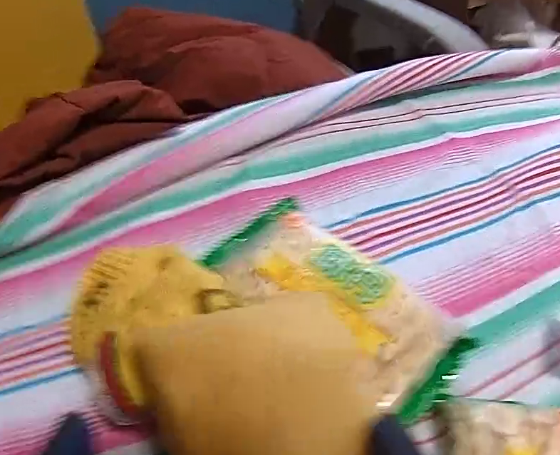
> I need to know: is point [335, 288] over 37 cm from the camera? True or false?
False.
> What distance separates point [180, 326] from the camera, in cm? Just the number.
10.9
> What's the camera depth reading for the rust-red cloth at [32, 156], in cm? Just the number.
22.6
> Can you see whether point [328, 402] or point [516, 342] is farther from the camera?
point [516, 342]
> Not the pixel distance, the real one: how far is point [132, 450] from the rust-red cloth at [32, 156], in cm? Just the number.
18.0
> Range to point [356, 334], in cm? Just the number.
14.9
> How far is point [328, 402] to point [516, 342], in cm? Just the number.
10.8
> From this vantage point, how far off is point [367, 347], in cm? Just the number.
14.5
